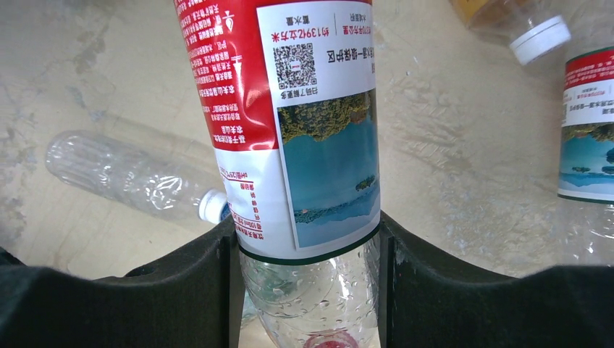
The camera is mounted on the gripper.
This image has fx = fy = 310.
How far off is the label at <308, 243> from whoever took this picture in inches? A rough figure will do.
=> 4
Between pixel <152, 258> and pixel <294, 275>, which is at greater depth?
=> pixel <152, 258>
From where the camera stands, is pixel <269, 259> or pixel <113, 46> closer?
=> pixel <269, 259>
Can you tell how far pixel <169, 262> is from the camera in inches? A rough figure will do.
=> 3
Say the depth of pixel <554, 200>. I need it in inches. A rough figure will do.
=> 9
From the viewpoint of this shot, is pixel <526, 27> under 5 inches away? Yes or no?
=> No
